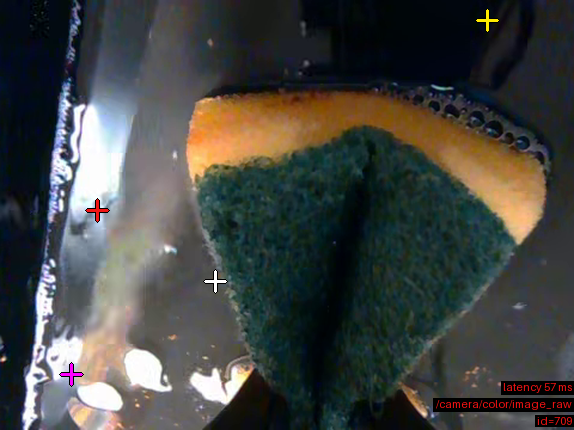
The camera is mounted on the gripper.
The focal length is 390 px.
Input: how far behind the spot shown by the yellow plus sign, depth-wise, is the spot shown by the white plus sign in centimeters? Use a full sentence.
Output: The additional distance from the camera to the spot shown by the white plus sign, beyond the spot shown by the yellow plus sign, is 3.8 centimeters.
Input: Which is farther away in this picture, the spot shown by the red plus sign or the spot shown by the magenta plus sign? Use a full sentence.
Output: Between the spot shown by the magenta plus sign and the spot shown by the red plus sign, the one that lies farther from the camera is the spot shown by the magenta plus sign.
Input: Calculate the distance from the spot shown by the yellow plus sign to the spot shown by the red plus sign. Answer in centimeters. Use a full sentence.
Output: A string stretched from the spot shown by the yellow plus sign to the spot shown by the red plus sign would measure 9.2 centimeters.
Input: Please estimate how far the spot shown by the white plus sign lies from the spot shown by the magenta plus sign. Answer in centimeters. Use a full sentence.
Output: Measured point to point, the spot shown by the white plus sign and the spot shown by the magenta plus sign are 6.7 centimeters apart.
